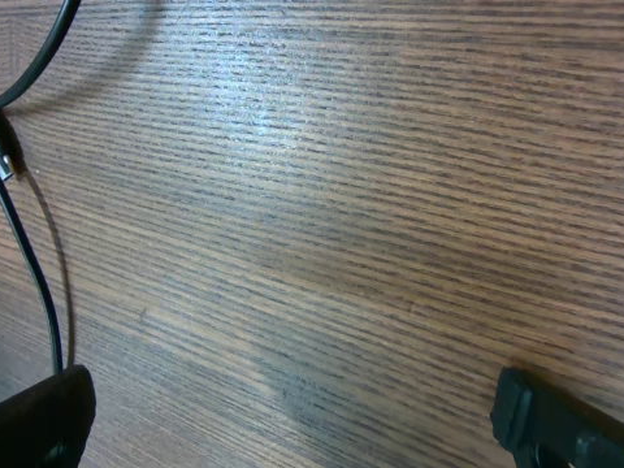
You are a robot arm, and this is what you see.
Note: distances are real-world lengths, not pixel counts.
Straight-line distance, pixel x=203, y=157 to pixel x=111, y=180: 3.9 cm.
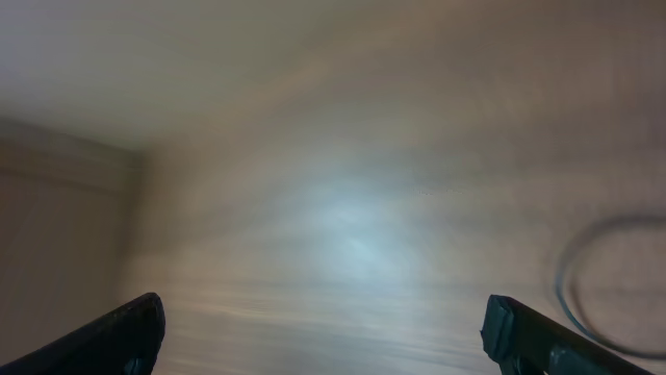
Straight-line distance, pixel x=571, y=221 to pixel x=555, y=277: 4.6 cm.
